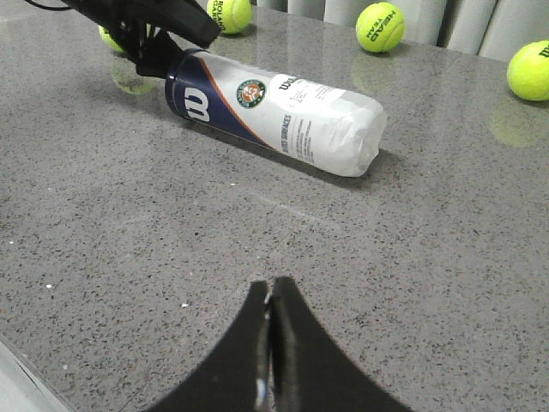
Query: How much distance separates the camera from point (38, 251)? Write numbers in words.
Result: three hundred twenty-eight millimetres
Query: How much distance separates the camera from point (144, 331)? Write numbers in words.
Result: two hundred seventy-seven millimetres
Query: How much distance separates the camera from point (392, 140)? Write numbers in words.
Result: four hundred forty-five millimetres
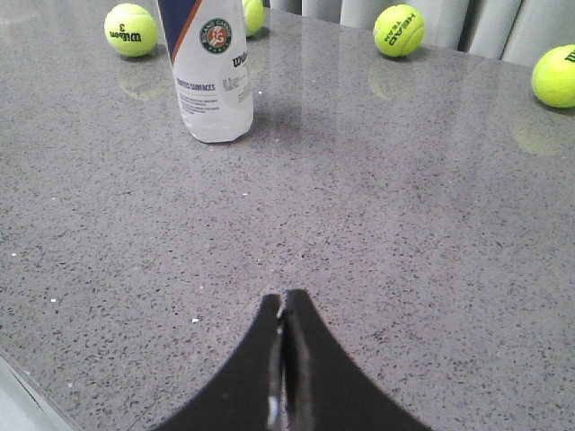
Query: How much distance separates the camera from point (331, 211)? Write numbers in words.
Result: three hundred seventy-three millimetres
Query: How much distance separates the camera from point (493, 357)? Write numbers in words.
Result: two hundred seventy-three millimetres
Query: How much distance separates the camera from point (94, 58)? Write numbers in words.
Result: six hundred seven millimetres
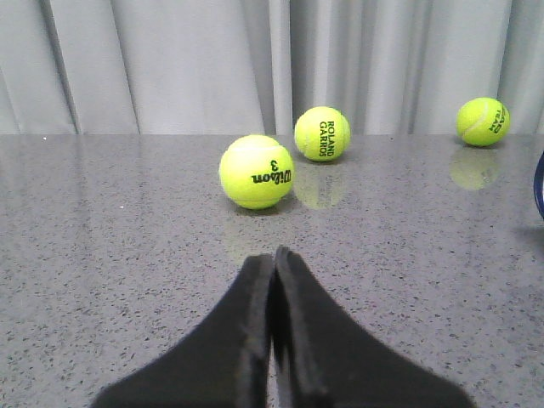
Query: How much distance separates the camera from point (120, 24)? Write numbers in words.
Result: five hundred ninety-nine millimetres
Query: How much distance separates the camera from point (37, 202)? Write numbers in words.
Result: four hundred fifteen millimetres
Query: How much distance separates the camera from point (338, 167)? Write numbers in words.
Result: five hundred three millimetres
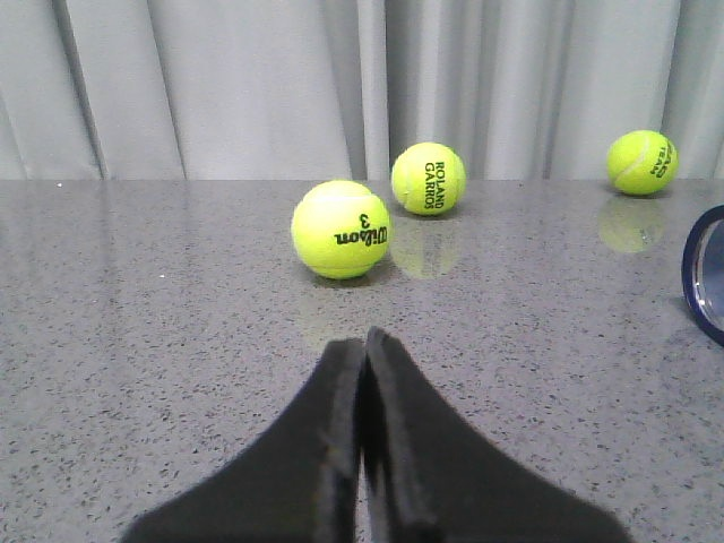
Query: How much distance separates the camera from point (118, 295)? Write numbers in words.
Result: three hundred seventy-four millimetres
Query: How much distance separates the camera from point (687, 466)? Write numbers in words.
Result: two hundred twenty-one millimetres
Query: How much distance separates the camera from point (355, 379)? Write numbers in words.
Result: one hundred millimetres
